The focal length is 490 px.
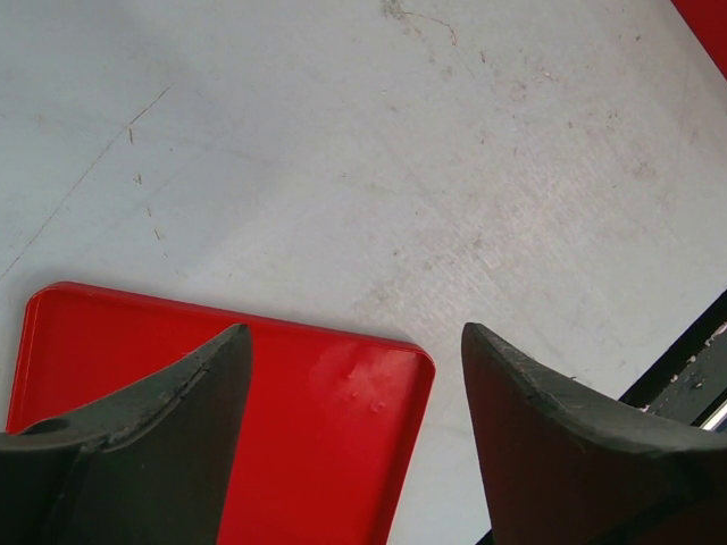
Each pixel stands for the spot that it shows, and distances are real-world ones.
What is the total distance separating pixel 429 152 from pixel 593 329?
0.152m

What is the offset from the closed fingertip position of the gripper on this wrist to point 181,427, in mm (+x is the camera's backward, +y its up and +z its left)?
(60, -10, 31)

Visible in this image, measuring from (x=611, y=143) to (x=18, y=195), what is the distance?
0.304m

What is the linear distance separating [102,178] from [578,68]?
24.9 centimetres

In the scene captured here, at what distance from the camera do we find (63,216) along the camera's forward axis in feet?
0.728

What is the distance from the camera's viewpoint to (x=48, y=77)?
8.27 inches

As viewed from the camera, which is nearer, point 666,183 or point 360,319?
point 360,319

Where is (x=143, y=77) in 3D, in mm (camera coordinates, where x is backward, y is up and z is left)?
(-218, 88, 99)

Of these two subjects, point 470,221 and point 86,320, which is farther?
point 470,221

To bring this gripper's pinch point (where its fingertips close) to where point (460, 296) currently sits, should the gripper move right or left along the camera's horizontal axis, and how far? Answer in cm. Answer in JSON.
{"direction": "right", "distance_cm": 5.7}

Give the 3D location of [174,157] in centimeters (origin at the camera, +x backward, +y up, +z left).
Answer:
(-22.8, 5.4, 8.8)

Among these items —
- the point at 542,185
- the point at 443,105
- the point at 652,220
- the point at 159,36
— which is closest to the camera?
the point at 159,36

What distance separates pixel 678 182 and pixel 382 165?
186 millimetres

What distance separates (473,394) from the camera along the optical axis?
0.136 meters

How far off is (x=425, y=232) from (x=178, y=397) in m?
0.191

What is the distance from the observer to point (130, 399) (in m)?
0.088

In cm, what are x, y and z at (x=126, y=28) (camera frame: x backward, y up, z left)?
(-21.3, 10.7, 10.4)

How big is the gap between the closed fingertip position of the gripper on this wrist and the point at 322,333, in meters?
0.109

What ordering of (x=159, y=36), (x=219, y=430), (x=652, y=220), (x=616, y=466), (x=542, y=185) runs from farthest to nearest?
(x=652, y=220) → (x=542, y=185) → (x=159, y=36) → (x=219, y=430) → (x=616, y=466)

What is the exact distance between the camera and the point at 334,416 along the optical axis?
27.0 centimetres

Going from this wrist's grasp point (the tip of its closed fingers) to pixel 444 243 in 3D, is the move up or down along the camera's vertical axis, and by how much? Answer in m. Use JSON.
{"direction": "up", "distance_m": 0.034}

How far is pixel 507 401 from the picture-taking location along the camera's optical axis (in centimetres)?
10.4

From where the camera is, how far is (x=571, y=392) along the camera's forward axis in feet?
0.297

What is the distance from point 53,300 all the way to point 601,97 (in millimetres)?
301

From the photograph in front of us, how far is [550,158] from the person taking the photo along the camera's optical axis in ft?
0.887

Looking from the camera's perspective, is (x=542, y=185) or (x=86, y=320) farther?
(x=542, y=185)

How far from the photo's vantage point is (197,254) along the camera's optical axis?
9.38 inches
